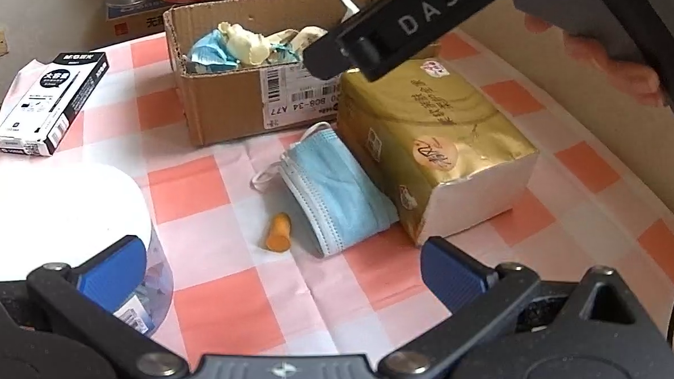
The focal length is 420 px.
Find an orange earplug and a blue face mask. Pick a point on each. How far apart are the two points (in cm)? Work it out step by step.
Orange earplug: pixel (277, 232), depth: about 26.6 cm
Blue face mask: pixel (334, 196), depth: about 27.3 cm
Gap in the image plane: about 4.3 cm
Depth gap = 27.3 - 26.6 = 0.7 cm
Straight-line distance = sqrt(gap in the image plane^2 + depth gap^2) = sqrt(4.3^2 + 0.7^2) = 4.4 cm
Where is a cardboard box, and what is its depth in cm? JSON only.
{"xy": [232, 110], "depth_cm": 32.8}
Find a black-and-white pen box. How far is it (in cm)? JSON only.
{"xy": [53, 105], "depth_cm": 36.9}
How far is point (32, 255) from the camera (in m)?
0.184
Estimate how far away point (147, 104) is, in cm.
39.9
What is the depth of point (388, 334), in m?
0.221
